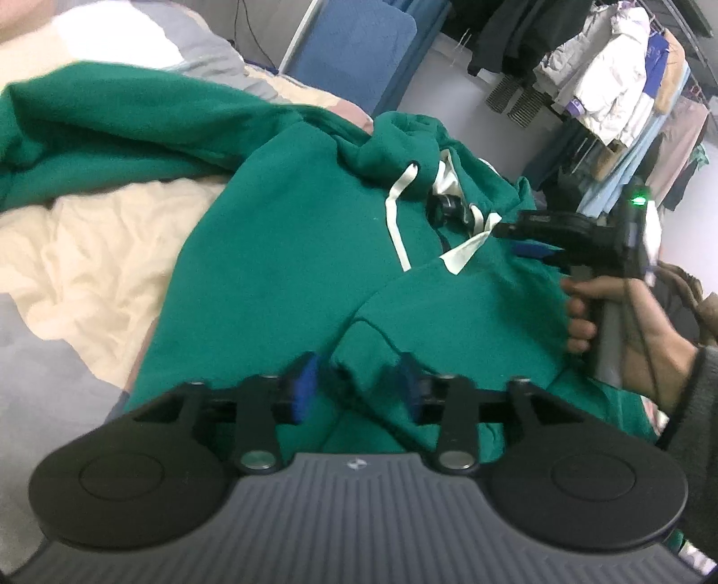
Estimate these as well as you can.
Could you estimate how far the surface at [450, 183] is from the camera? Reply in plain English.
Looks like 0.402 metres.
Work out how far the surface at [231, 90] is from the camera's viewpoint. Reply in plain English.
0.223 metres from the camera.
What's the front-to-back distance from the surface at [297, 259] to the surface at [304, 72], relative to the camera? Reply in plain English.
My estimate is 0.868 metres.
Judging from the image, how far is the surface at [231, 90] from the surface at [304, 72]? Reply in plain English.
1.073 metres or so.
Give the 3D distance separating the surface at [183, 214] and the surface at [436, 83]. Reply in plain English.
Just about 2.194 metres.
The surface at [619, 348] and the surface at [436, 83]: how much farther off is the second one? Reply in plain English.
Approximately 1.714 metres.
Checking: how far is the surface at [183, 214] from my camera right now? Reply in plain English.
I'd estimate 0.224 metres.
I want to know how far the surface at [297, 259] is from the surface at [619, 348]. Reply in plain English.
Just about 0.249 metres.
